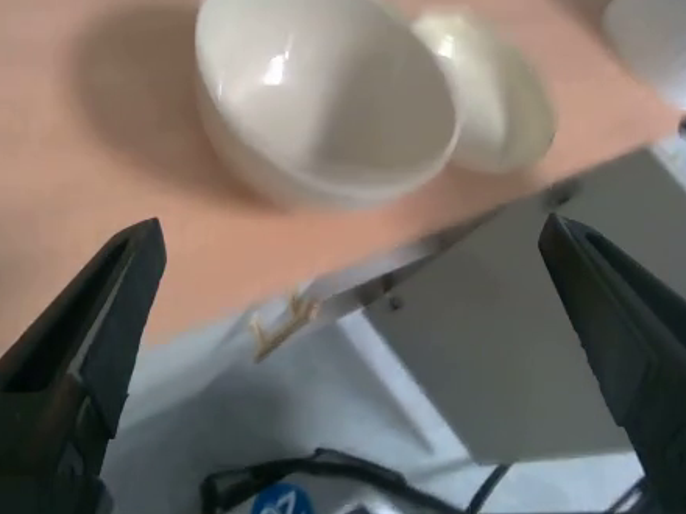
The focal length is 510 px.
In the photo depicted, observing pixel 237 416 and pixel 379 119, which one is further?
pixel 237 416

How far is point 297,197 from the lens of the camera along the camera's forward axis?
235mm

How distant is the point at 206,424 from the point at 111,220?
2.634 ft

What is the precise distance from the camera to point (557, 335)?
0.741m

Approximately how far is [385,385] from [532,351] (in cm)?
44.7

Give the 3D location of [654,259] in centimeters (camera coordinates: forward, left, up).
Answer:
(61.0, -36.9, -0.3)

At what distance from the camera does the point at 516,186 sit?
36.2 cm

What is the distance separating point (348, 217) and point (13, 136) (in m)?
0.163

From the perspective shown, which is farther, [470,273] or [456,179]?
[470,273]

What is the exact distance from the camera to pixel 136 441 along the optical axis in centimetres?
86.1

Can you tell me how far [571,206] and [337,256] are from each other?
485mm

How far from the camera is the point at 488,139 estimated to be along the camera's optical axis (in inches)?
14.35

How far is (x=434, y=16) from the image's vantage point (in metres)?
0.375

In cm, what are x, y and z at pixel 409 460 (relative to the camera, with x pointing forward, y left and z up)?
(114.4, -15.1, -45.9)

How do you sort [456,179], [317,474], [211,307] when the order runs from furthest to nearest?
[317,474] > [456,179] > [211,307]

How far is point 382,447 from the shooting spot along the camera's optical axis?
111.6 cm

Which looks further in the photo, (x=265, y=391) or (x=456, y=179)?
(x=265, y=391)

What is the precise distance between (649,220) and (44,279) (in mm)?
631

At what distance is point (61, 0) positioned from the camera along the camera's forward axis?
9.65 inches

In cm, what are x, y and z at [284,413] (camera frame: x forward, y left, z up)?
(101.5, 11.6, -31.6)

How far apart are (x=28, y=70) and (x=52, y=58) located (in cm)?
1.3

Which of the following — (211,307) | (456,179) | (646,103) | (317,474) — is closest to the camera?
(211,307)

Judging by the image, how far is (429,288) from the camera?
910 mm
